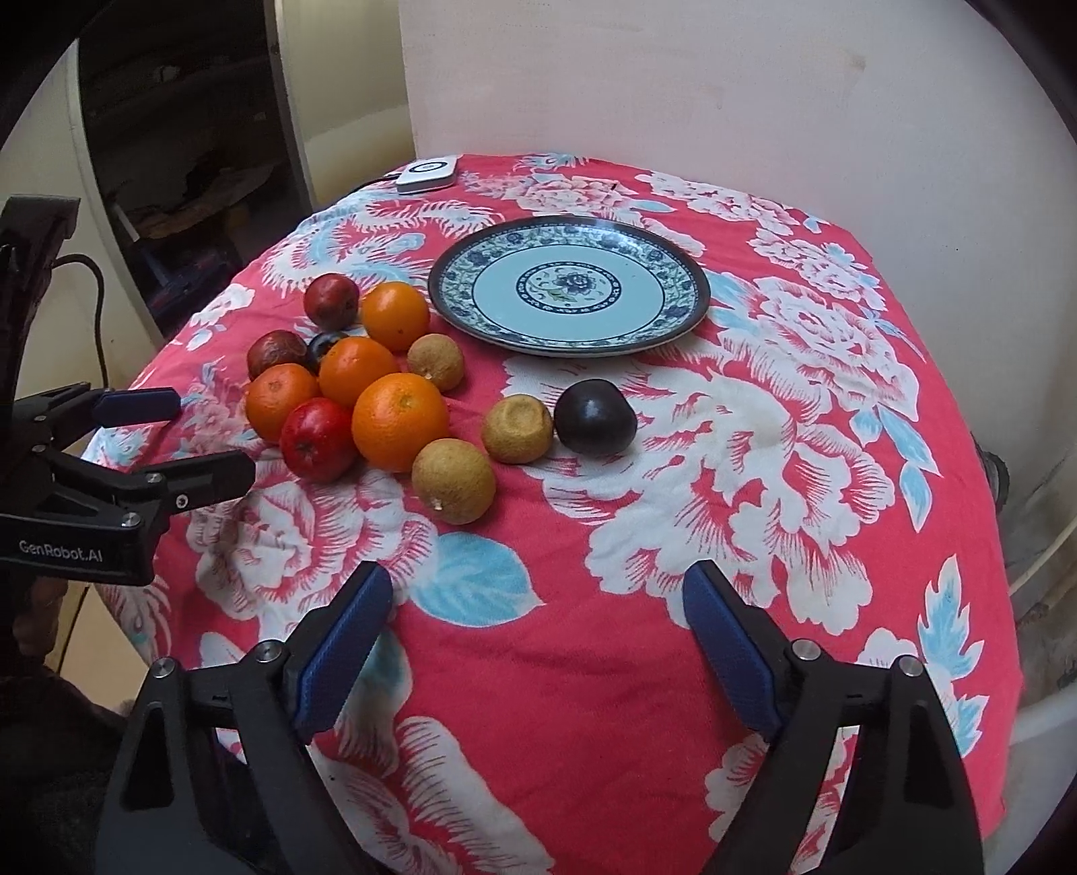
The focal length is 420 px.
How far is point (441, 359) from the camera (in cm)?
15.5
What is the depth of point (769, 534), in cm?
12.6
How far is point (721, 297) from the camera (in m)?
0.213
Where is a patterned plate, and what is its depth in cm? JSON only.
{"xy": [570, 287], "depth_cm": 21.0}
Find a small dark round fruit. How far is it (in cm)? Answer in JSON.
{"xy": [592, 414], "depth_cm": 13.3}
